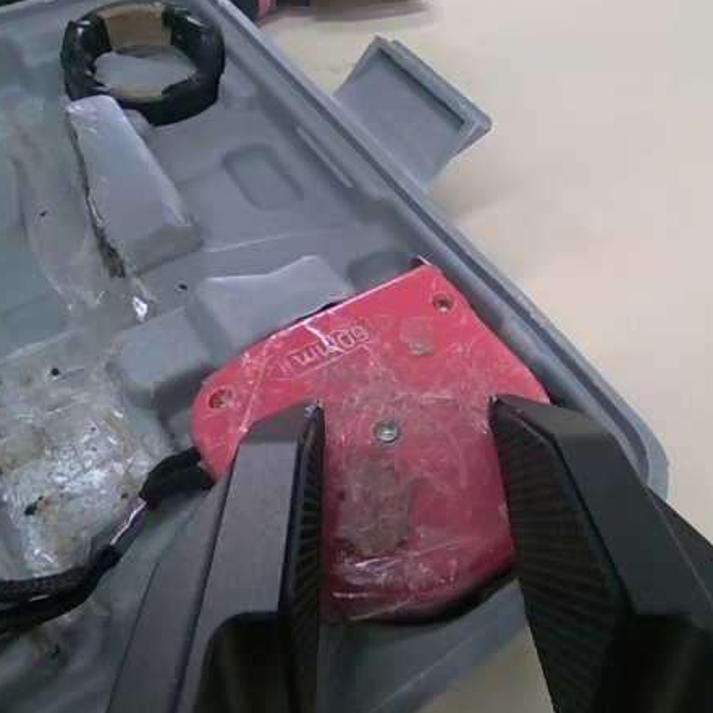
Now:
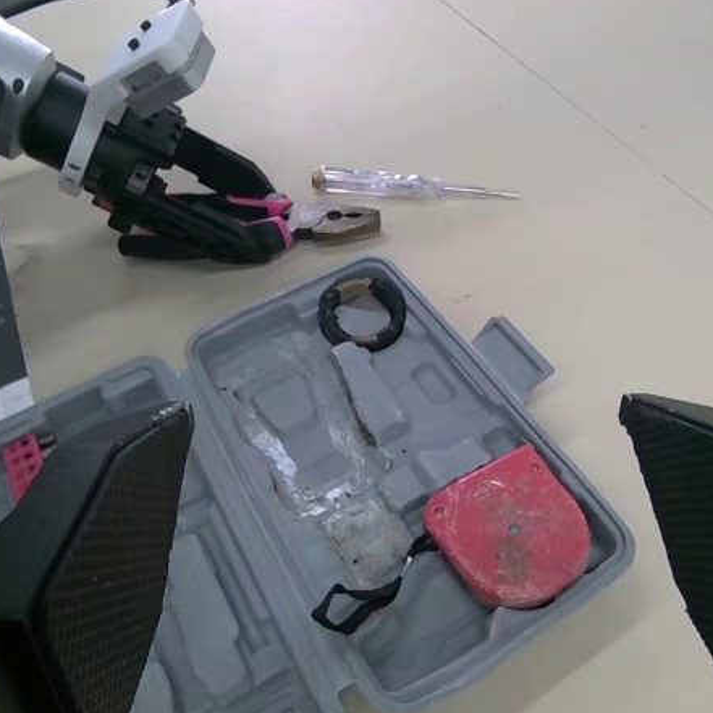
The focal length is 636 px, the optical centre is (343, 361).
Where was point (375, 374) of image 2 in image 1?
[148, 151]
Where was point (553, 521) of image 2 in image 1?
[479, 413]
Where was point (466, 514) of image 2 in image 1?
[278, 403]
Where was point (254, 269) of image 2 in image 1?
out of view
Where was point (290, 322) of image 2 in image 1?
[17, 81]
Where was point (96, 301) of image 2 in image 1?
out of view
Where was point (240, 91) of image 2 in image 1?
out of view
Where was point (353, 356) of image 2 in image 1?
[105, 118]
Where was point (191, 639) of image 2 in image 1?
out of view
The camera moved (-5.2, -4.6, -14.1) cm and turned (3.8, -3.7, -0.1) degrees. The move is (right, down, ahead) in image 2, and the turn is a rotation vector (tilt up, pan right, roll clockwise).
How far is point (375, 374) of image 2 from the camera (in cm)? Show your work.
In image 1: (148, 151)
Lens distortion: small
Corrected for the turn = (148, 151) rotated by (-3.8, 3.7, 0.1) degrees = (196, 200)
Parallax in x = 196 − 375 = -179 px
Pixels from centre = 196 − 343 = -147 px
Depth = (focal length × move right − pixels from centre × move ahead) ÷ parallax = (636 × (-5.2) − (-147) × (-14.1)) ÷ (-179) = (-3307.2 − 2072.7) ÷ (-179) = -5379.9 ÷ (-179) = 30.1 cm
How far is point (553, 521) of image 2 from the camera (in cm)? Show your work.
In image 1: (479, 413)
Lens distortion: small
Corrected for the turn = (479, 413) rotated by (-3.8, 3.7, 0.1) degrees = (524, 457)
Parallax in y = 457 − 521 = -64 px
Pixels from centre = 457 − 361 = 96 px
Depth = (focal length × move down − pixels from centre × move ahead) ÷ parallax = (636 × (-4.6) − 96 × (-14.1)) ÷ (-64) = (-2925.6 − (-1353.6)) ÷ (-64) = -1572 ÷ (-64) = 24.6 cm
